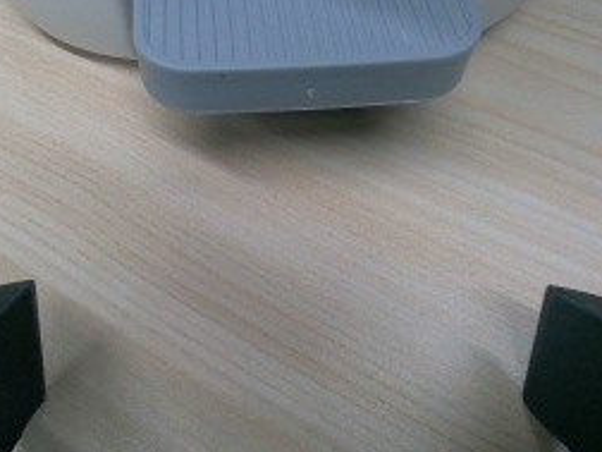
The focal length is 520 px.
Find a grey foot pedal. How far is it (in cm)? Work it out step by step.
Position in the image: (306, 39)
Opposite edges: (134, 44), (476, 44)
Apparent size = 476 - 134 = 342 px
Real size ≈ 6.4 cm
Depth = focal length · real size / apparent size = 520 · 6.4 / 342 = 9.7 cm
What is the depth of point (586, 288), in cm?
10.8
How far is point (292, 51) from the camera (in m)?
0.096
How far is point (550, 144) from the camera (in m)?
0.126
